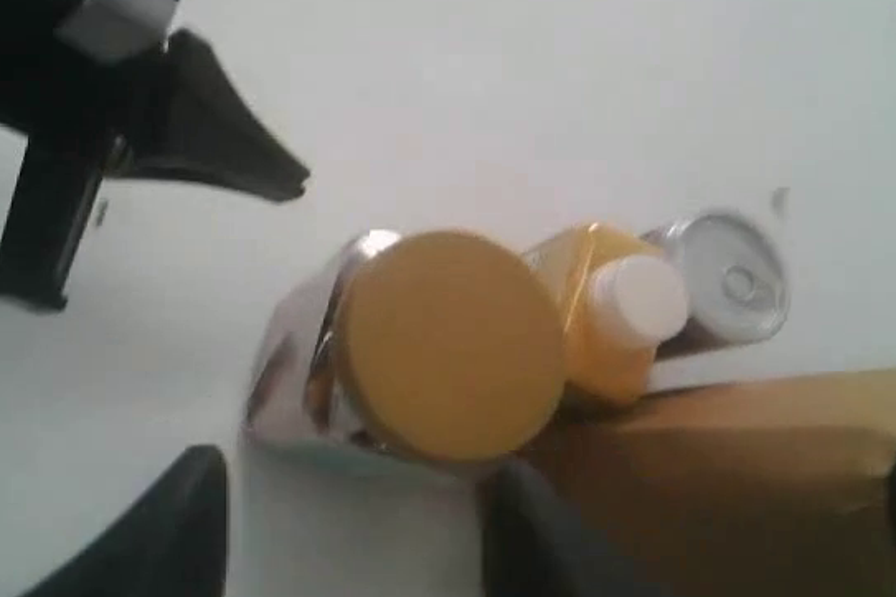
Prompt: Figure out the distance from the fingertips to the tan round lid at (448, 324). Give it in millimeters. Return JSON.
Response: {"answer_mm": 185}

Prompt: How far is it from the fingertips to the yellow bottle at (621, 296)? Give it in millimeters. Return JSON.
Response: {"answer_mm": 250}

